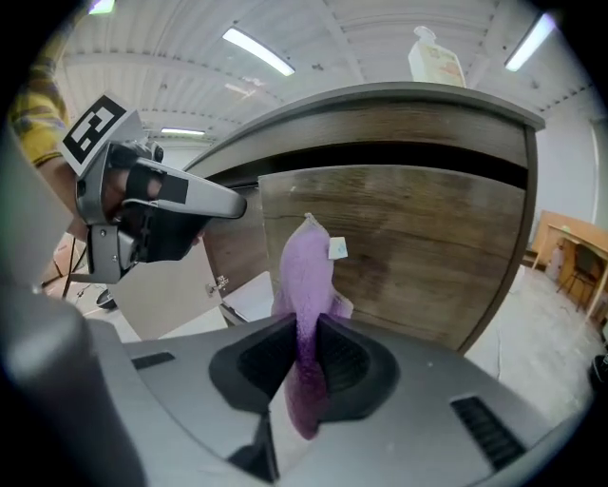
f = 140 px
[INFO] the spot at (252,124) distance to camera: 18.2 centimeters
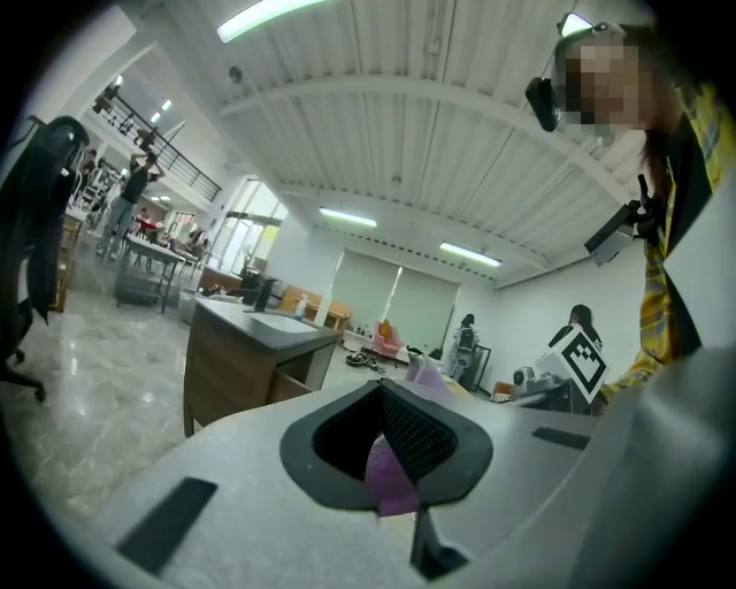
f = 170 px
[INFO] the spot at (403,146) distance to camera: 171.7 centimeters
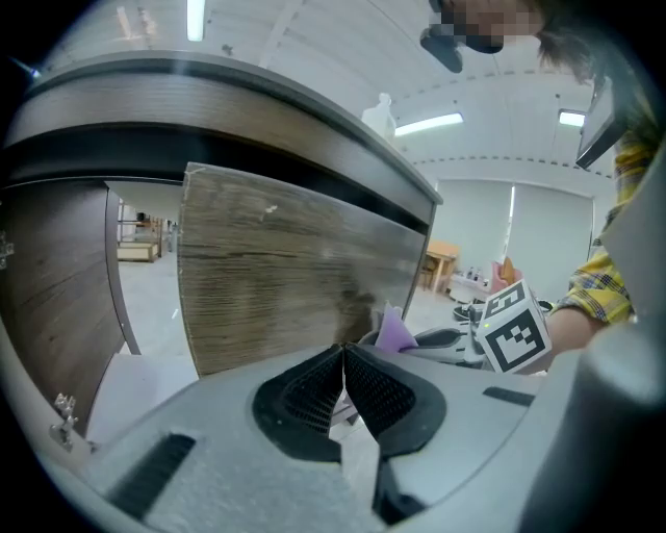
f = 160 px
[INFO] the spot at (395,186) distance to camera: 20.4 centimeters
